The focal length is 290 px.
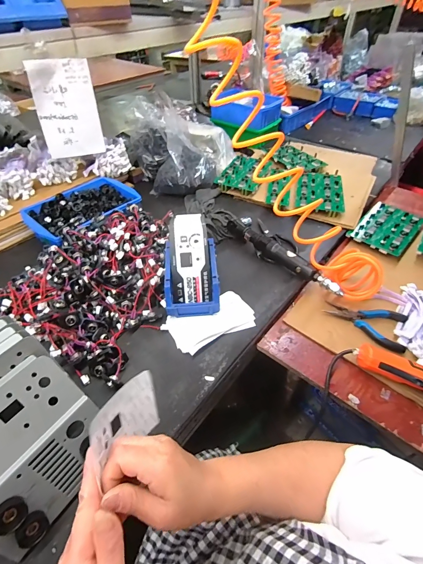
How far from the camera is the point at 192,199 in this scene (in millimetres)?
860

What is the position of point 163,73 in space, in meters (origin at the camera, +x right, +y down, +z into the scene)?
(-0.342, -1.490, 2.066)

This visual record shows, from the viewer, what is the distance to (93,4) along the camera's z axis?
685 mm

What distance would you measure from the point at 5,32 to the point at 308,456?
96.8cm

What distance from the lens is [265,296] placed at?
598 mm

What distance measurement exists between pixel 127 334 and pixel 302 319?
0.34m

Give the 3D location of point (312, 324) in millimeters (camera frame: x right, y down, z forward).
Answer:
(200, 84, 575)

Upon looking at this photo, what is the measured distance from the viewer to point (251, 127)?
3.565 feet

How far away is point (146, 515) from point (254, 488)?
10.5 centimetres

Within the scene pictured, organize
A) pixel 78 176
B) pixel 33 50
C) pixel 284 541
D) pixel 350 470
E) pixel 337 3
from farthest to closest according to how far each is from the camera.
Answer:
pixel 337 3 > pixel 78 176 > pixel 33 50 > pixel 350 470 > pixel 284 541

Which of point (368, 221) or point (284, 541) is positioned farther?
point (368, 221)

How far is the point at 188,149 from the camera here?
856 mm

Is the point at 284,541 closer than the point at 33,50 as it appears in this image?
Yes

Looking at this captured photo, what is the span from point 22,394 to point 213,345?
28.6 centimetres

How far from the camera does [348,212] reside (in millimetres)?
804

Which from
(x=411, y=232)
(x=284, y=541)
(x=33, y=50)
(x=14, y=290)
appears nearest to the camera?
(x=284, y=541)

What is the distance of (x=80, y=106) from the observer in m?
0.75

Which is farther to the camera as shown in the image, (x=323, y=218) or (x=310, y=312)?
(x=323, y=218)

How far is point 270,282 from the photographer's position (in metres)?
0.63

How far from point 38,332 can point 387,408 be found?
61.2cm

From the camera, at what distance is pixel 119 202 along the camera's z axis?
29.91 inches

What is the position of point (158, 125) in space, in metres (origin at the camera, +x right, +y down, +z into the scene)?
(-0.153, -0.454, 0.840)

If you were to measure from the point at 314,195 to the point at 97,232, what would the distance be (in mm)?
581
